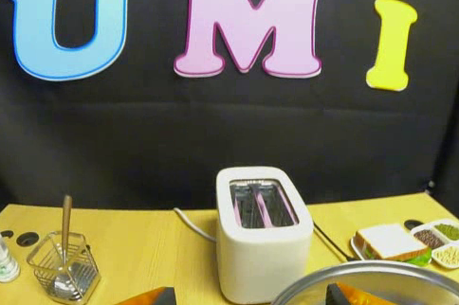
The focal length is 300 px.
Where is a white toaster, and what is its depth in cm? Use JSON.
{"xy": [264, 239], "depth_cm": 35.6}
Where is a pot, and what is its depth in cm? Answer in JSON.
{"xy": [412, 286], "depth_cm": 30.9}
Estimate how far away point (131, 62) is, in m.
0.630
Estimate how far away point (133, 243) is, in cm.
55.0
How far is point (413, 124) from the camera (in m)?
0.835
